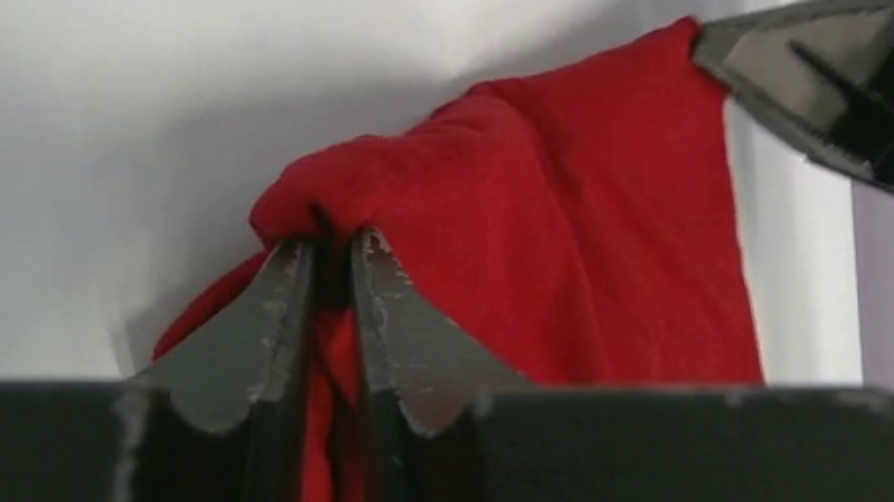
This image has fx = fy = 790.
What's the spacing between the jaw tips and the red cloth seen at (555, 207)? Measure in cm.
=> 11.0 cm.
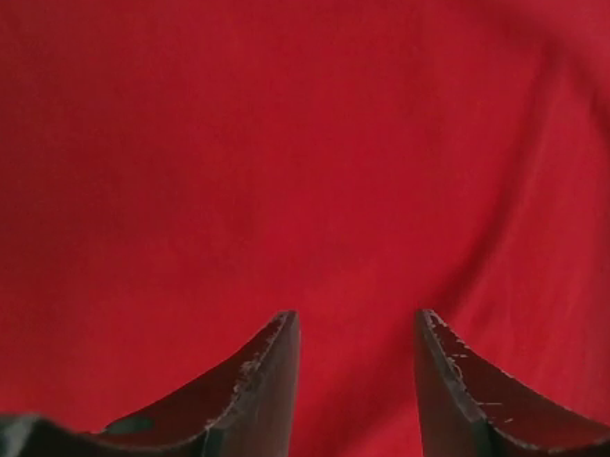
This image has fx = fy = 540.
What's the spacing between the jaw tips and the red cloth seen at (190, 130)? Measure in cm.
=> 9.0 cm.
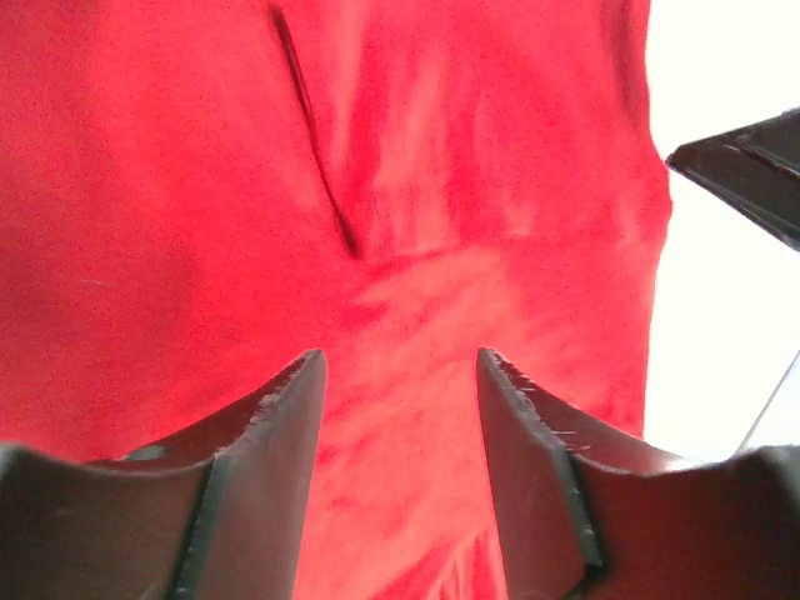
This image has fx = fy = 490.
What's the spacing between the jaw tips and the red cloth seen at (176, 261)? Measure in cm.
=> 7.9 cm.
